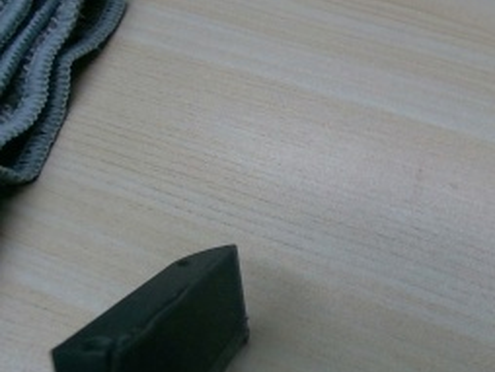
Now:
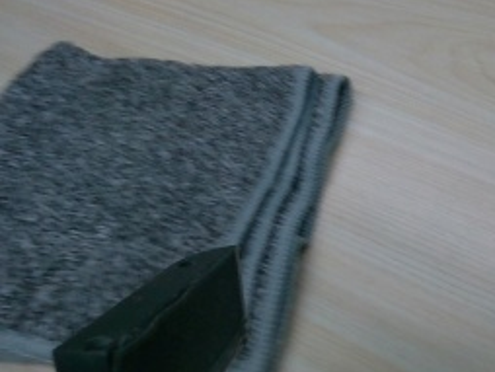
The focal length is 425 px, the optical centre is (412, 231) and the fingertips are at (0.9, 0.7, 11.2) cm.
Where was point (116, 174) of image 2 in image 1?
out of view
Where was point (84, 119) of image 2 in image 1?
out of view
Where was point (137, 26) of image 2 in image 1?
out of view
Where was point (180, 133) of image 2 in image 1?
out of view
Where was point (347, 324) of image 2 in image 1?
[72, 281]
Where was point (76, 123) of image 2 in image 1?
out of view
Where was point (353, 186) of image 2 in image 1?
[112, 103]
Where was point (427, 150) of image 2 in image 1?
[218, 55]
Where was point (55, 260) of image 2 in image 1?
out of view
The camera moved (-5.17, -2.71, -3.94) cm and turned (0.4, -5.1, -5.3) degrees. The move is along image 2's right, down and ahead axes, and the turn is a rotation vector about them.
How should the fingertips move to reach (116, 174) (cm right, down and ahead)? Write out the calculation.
Same point in image 1: out of view, so can't triangulate
Estimated depth ≈ 17.0 cm
Right of the camera ≈ -12.0 cm
Down from the camera ≈ -2.3 cm
From the fingertips = (right, down, depth) - fingertips = (-12.0, -2.3, 17.0) - (0.9, 0.7, 11.2) = (-12.9, -3.0, 5.8) cm
Would the fingertips close on that exact spot? no
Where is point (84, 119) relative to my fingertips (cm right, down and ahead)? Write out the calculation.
Same point in image 1: out of view, so can't triangulate
Estimated depth ≈ 18.3 cm
Right of the camera ≈ -14.3 cm
Down from the camera ≈ -4.9 cm
From the fingertips = (right, down, depth) - fingertips = (-14.3, -4.9, 18.3) - (0.9, 0.7, 11.2) = (-15.2, -5.6, 7.1) cm
Would the fingertips close on that exact spot? no
